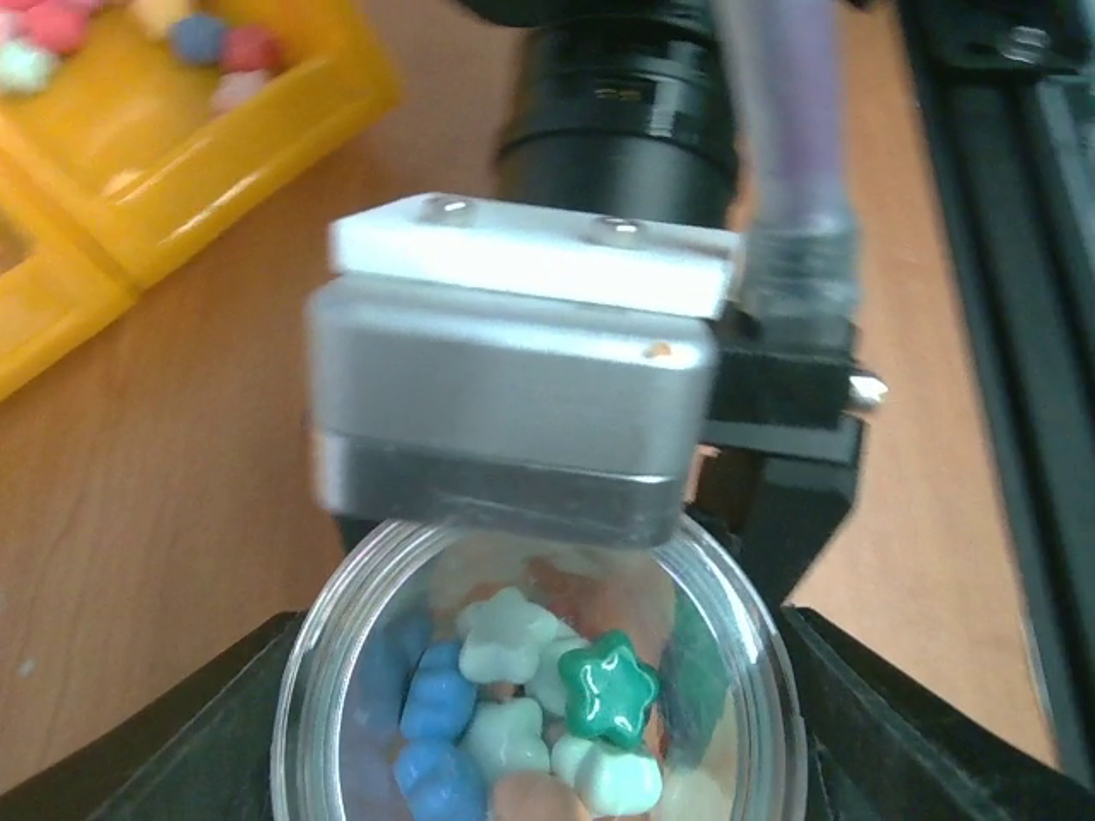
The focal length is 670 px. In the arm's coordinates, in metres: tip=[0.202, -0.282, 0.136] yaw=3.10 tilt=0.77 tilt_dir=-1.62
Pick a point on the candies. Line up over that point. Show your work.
Candies: at (514, 727)
Going straight down, the gripper lands at: (543, 651)
Error right in the image ≈ -0.006 m
Error up in the image ≈ -0.015 m
Image right, in the arm's axes = (cos(yaw), sin(yaw)) = (cos(3.10), sin(3.10)) = (-0.999, 0.042)
Image up, in the arm's axes = (-sin(yaw), cos(yaw)) = (-0.042, -0.999)
Move = error right · image right + error up · image up = -0.006 · (-0.999, 0.042) + (-0.015) · (-0.042, -0.999) = (0.007, 0.015) m
New position = tip + move = (0.202, -0.282) + (0.007, 0.015) = (0.209, -0.267) m
Length of the move = √(0.007² + 0.015²) = 0.017 m
Lined up to begin with (within 0.02 m)? 0.017 < 0.02, so yes
